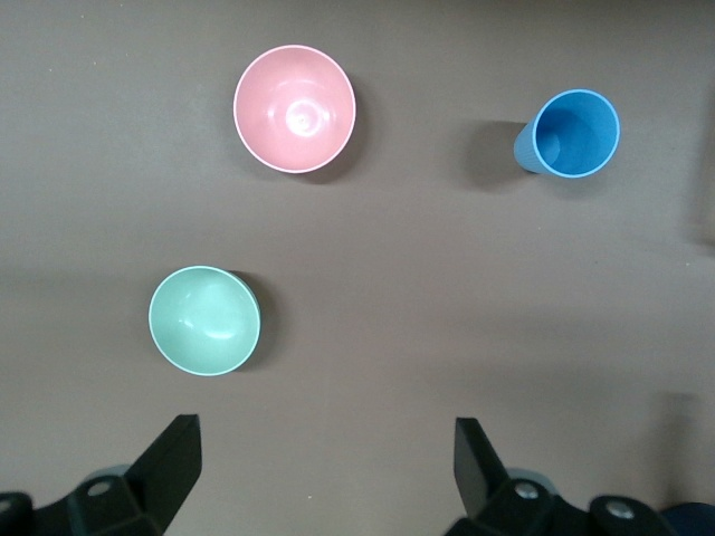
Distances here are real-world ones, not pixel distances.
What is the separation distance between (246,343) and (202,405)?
0.126 metres

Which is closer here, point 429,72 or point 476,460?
point 476,460

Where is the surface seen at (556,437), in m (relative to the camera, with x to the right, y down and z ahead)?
(0.258, 0.220, 0.563)

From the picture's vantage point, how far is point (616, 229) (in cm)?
52.6

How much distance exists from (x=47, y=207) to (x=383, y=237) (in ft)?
1.437

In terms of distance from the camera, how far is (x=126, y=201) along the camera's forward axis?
0.551 metres

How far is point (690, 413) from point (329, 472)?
0.478m

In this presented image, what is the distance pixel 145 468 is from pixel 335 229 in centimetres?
44.1

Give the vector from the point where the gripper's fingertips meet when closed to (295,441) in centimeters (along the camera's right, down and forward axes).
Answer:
(-7.7, 17.3, 41.8)

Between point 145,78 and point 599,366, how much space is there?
26.58 inches

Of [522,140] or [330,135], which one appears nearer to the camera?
[522,140]

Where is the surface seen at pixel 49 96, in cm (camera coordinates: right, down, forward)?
(-39.0, -21.8, 53.8)

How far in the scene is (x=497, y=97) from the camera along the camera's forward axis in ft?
1.683

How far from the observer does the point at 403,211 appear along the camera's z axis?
535 mm

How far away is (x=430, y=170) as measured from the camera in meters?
0.527

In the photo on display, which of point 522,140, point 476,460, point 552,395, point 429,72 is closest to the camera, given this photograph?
point 476,460

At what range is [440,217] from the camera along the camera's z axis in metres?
0.534

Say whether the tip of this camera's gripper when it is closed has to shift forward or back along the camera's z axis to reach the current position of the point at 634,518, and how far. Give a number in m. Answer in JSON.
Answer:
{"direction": "back", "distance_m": 0.072}

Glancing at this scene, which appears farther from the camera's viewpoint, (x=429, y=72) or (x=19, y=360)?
(x=19, y=360)

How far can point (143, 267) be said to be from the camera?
562mm

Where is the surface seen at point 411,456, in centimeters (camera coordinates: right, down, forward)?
(6.9, 24.9, 57.6)

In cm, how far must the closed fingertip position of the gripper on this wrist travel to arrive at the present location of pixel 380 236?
39.2

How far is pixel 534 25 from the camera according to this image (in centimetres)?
50.1

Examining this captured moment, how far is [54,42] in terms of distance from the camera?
52.9 centimetres

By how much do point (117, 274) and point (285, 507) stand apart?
0.390 metres

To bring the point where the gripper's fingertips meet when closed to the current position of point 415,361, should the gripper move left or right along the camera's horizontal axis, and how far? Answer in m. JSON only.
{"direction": "right", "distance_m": 0.081}

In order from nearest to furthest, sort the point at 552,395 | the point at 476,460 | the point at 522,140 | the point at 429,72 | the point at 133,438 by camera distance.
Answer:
1. the point at 476,460
2. the point at 522,140
3. the point at 429,72
4. the point at 552,395
5. the point at 133,438
